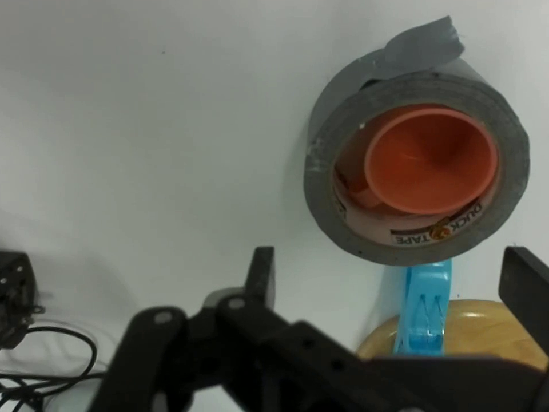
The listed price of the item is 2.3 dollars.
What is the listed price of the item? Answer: 2.3 dollars
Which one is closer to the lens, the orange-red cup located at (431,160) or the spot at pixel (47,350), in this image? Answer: The orange-red cup located at (431,160)
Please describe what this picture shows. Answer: A wrist or gripper camera looks down on a white surface holding a roll of grey tape with an orange-red cup inside it, a blue plastic object and a tan rounded object, with black gripper parts and cables at the edges.
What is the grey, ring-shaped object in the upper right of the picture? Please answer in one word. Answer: Tape
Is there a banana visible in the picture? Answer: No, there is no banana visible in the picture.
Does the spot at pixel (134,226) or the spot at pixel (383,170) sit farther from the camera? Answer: The spot at pixel (134,226)
